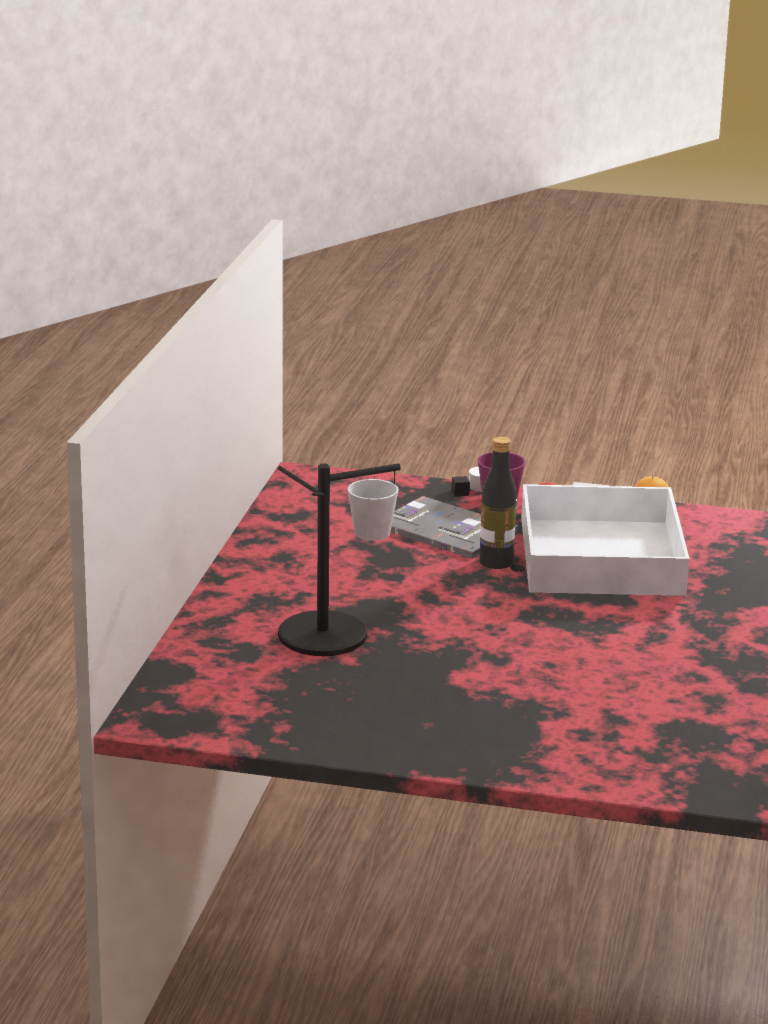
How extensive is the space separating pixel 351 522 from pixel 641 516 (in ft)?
1.738

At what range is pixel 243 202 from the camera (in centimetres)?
756.0

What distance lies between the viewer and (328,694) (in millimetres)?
3599

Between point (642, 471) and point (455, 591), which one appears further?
point (642, 471)

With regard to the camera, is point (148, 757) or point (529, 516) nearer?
point (148, 757)

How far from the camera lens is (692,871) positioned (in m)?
4.369

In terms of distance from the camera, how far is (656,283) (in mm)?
7613

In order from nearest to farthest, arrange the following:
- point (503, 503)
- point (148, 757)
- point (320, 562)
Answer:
1. point (148, 757)
2. point (320, 562)
3. point (503, 503)

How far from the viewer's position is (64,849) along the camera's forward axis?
173.18 inches

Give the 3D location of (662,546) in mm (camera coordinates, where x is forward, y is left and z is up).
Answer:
(4120, -498, -62)

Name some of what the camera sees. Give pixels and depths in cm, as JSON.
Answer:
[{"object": "bin", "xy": [603, 540], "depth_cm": 413.9}, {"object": "book", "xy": [440, 526], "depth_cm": 415.9}]

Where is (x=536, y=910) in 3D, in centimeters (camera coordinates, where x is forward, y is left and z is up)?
(424.0, -28.0, -73.2)

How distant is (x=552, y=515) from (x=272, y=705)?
0.859 m

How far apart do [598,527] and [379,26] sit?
3.962 metres

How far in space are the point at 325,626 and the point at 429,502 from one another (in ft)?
1.848

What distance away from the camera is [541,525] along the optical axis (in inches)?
165.13

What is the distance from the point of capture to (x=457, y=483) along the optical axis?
4.305 meters

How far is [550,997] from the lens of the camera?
13.109ft
